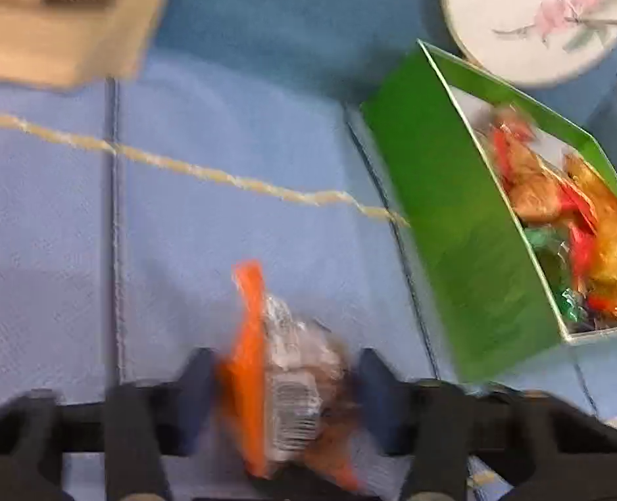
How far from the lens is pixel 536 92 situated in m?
0.389

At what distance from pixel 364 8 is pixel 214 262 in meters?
0.202

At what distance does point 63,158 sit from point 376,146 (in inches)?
8.17

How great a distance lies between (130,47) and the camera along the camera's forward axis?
220 mm

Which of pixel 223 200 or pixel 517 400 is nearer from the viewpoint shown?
pixel 517 400

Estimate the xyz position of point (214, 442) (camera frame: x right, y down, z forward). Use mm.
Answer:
(-31, 65, 154)

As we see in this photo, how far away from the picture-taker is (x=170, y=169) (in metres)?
0.211

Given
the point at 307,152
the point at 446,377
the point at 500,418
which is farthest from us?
the point at 307,152

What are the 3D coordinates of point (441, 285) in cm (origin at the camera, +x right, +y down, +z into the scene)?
(7.6, 2.0, 27.2)

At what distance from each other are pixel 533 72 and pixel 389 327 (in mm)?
261

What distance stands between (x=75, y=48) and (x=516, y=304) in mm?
241

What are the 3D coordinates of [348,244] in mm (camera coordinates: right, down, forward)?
(21, -3, 251)

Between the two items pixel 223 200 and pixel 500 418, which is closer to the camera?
pixel 500 418

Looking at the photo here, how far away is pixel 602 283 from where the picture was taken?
0.291 metres

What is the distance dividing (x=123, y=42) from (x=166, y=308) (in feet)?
0.444

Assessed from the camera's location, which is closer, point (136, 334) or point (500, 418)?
point (500, 418)

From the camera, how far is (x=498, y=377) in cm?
24.0

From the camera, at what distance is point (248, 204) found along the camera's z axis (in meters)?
0.227

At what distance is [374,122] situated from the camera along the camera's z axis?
1.081 feet

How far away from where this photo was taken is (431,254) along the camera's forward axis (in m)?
0.279

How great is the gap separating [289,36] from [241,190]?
127 mm

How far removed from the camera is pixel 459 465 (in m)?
0.070

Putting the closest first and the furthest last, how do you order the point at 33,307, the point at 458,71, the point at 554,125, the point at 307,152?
the point at 33,307 < the point at 307,152 < the point at 458,71 < the point at 554,125
